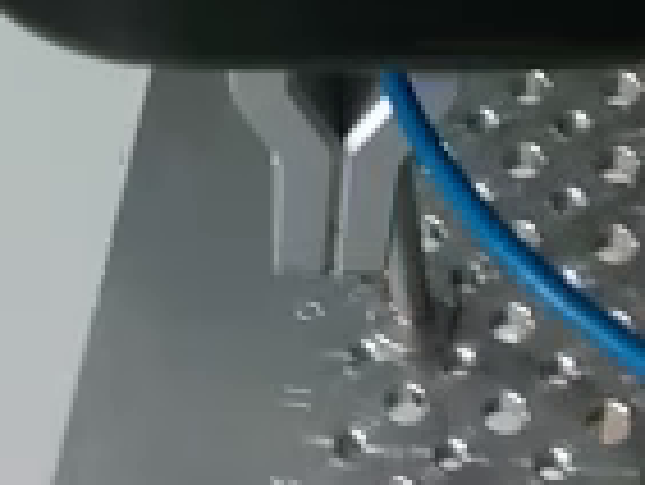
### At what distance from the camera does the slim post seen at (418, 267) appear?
I'd say 27.6 centimeters.

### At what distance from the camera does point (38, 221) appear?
I'd say 33.3 centimeters.

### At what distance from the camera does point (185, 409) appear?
I'd say 29.7 centimeters.

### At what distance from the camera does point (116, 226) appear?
I'd say 31.9 centimeters.

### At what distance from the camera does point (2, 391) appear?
I'd say 31.3 centimeters.

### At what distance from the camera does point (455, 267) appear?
I'd say 30.3 centimeters.

